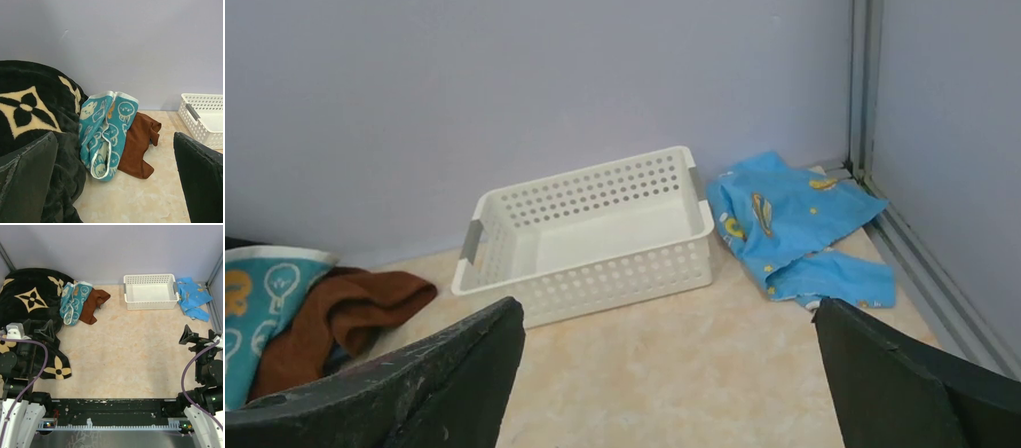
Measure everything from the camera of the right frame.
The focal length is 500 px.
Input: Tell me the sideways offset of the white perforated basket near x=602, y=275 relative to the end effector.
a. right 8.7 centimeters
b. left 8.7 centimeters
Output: b
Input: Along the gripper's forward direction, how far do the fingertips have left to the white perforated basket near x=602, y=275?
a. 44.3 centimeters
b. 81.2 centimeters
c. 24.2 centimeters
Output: c
